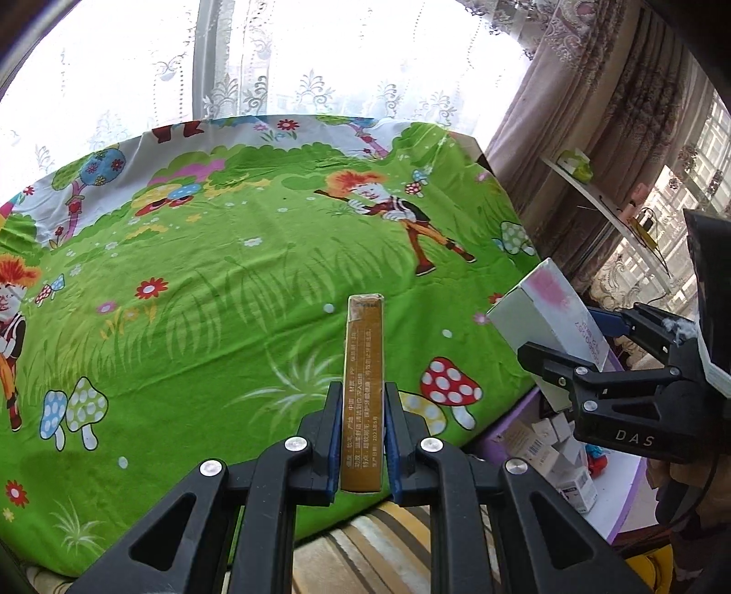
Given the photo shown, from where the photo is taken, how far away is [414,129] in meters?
0.466

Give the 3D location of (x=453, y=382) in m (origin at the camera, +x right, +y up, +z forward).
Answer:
(0.086, -0.061, 0.245)

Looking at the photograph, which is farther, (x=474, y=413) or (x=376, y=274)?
(x=376, y=274)

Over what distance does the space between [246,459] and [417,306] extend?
0.214 meters

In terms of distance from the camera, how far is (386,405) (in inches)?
4.05

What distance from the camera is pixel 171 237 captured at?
27.9 centimetres

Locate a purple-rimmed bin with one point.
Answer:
(626, 498)

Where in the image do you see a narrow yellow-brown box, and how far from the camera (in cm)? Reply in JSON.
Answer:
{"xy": [364, 389], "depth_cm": 10.1}

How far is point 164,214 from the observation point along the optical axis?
30.2 centimetres

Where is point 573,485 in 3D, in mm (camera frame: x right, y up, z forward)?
(299, -238, 255)

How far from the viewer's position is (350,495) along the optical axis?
0.561 ft

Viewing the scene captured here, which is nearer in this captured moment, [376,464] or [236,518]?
[236,518]

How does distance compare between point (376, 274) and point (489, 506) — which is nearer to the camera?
point (489, 506)

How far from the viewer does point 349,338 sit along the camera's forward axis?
11.0 centimetres

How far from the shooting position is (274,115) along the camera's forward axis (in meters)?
0.462

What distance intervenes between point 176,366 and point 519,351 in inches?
10.02

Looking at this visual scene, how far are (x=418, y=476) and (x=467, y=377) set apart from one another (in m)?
0.200

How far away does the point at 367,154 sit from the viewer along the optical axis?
0.492 meters

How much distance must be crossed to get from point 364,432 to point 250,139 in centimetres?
53.4
